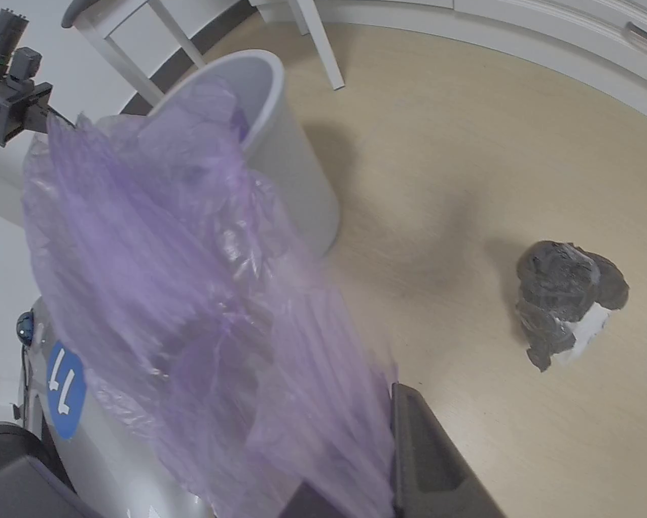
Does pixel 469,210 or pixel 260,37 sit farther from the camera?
pixel 260,37
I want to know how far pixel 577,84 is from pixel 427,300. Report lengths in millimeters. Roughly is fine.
556
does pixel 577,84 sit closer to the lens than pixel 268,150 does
no
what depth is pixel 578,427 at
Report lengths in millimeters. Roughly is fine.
192
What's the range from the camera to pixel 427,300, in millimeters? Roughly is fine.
323
